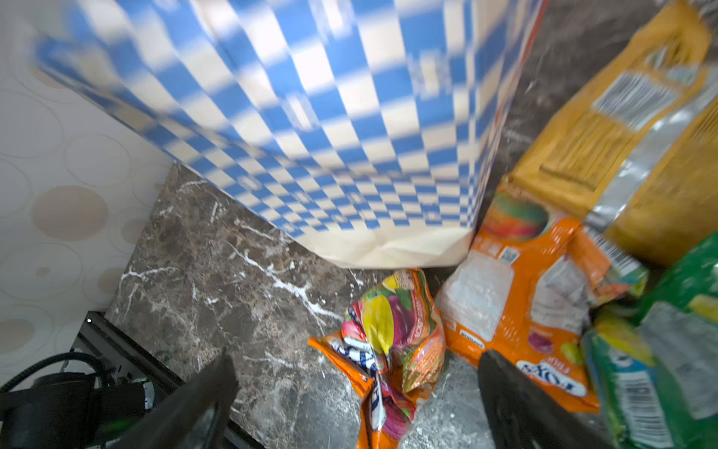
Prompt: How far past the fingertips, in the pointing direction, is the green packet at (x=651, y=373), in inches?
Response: About 1.4 inches, forward only.

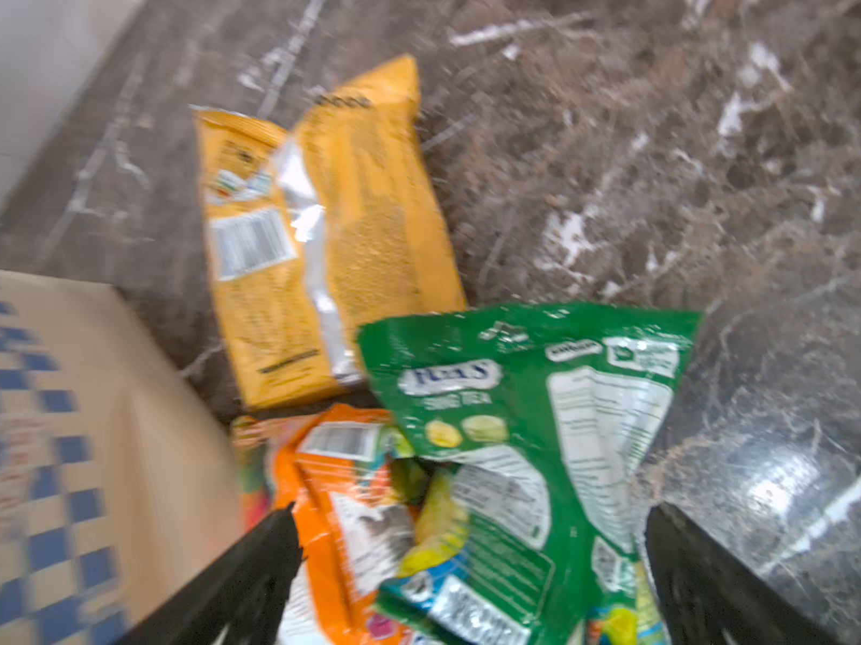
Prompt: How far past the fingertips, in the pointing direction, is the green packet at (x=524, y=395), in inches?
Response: About 2.1 inches, forward only.

